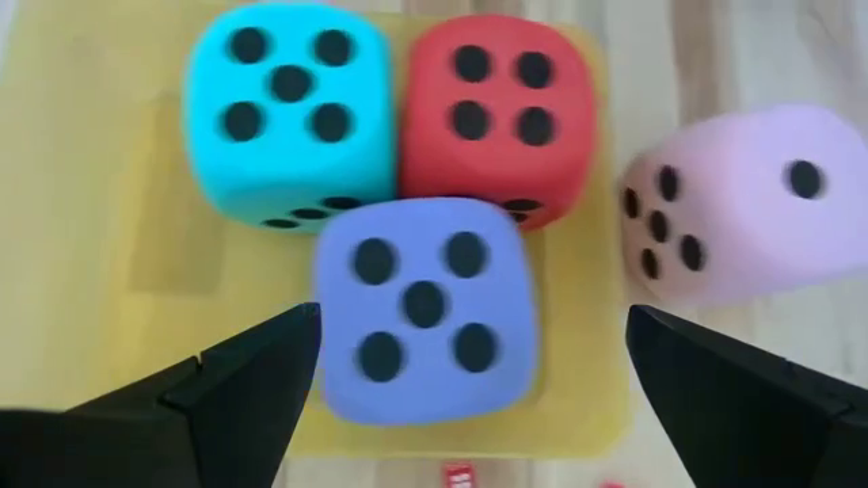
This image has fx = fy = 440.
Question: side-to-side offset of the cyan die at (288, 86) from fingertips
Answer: 2.6 inches to the left.

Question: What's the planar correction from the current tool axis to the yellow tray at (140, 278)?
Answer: 6.4 inches to the left / 1.6 inches down.

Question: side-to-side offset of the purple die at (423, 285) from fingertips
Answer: 0.6 inches to the left.

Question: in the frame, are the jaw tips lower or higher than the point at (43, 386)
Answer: Higher.

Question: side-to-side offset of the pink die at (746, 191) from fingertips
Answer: 4.5 inches to the right.

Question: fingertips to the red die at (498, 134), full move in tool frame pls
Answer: 0.5 inches to the right / 1.4 inches up / 3.1 inches forward.

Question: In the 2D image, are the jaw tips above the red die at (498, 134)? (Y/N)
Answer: N.

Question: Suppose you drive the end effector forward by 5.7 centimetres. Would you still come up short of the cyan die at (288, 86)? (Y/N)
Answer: Y.

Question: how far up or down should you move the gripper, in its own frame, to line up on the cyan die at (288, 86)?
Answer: 2.1 inches up.

